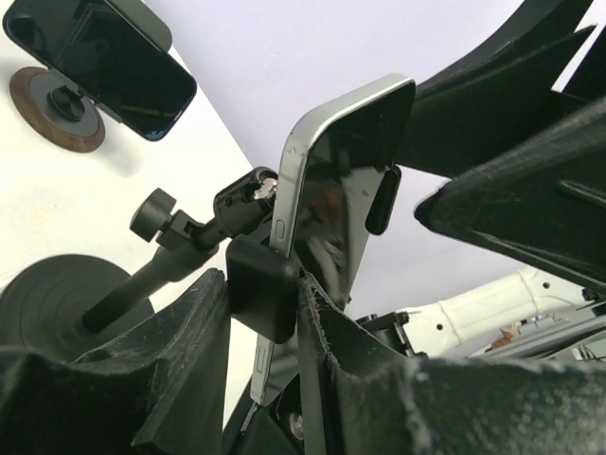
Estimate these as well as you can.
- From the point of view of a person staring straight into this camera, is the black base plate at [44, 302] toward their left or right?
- right
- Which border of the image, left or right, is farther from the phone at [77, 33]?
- right
